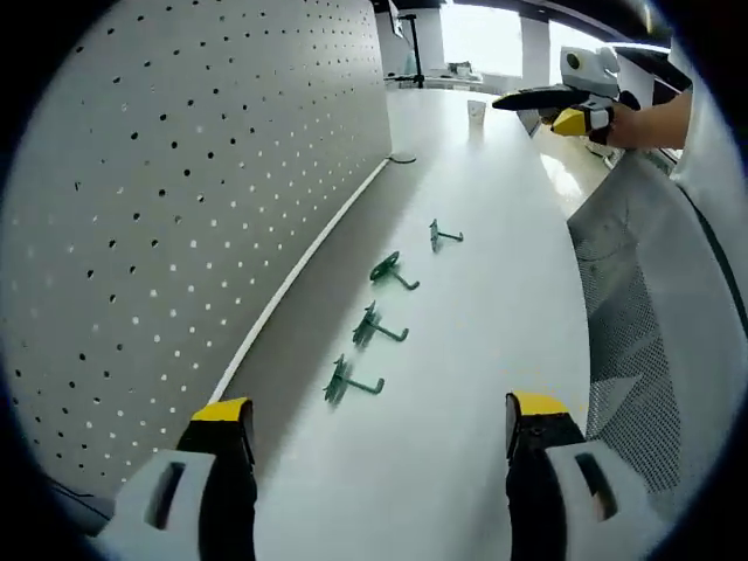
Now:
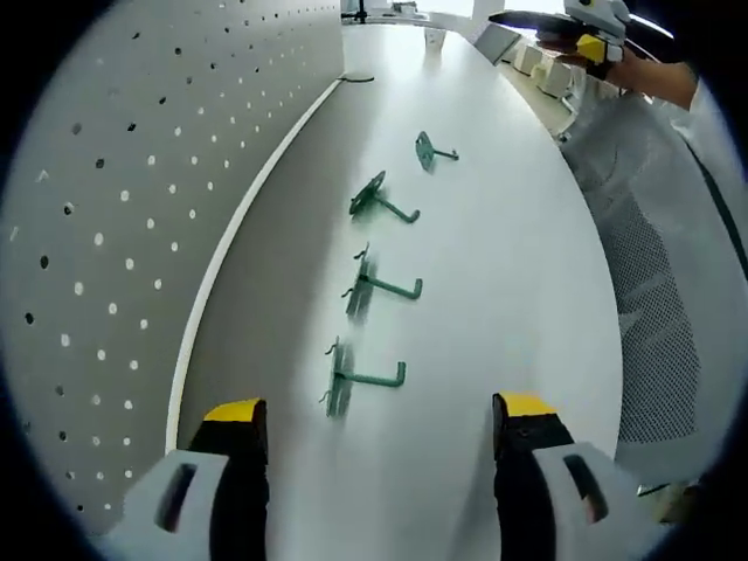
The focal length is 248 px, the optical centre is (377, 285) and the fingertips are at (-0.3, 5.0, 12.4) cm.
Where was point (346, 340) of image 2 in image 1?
[349, 360]
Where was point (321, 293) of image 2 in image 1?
[338, 336]
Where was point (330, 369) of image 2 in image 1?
[333, 372]
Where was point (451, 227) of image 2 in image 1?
[442, 295]
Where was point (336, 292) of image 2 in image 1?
[350, 330]
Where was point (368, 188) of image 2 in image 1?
[385, 263]
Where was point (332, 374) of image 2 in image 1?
[334, 375]
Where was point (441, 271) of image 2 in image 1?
[425, 325]
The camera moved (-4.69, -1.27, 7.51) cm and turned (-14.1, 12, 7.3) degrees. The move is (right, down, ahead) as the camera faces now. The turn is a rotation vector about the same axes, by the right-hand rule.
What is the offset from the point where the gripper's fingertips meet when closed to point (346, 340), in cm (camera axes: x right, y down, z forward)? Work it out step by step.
Same point in image 1: (349, 360)
Lens distortion: small
Corrected for the turn = (349, 360) rotated by (14.1, -12, -7.3) degrees = (303, 305)
Shift in x = 303 - 346 = -43 px
Pixels from centre = 303 - 377 = -74 px
Depth = (focal length * move right - pixels from centre * move ahead) / shift = (248 * (-4.69) - (-74) * 7.51) / (-43) = (-1163.12 - (-555.74)) / (-43) = -607.38 / (-43) = 14.1 cm
Right of the camera = (x - centre x) * depth / focal length = (346 - 377) * 14.1 / 248 = -1.8 cm
Down from the camera = (y - centre y) * depth / focal length = (340 - 285) * 14.1 / 248 = 3.1 cm
Offset = (right, down, depth) - fingertips = (-1.8, 3.1, 14.1) - (-0.3, 5.0, 12.4) = (-1.5, -1.9, 1.7) cm
Would closing now pinch that exact spot? no
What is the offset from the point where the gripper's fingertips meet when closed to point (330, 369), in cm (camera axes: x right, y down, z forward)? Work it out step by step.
Same point in image 1: (333, 372)
Lens distortion: too large to triangulate
Depth by eye ~ 13.8 cm
Right of the camera ~ -2.8 cm
Down from the camera ~ 5.0 cm
Offset = (right, down, depth) - fingertips = (-2.8, 5.0, 13.8) - (-0.3, 5.0, 12.4) = (-2.5, 0.0, 1.4) cm
Would closing now pinch that exact spot? maybe
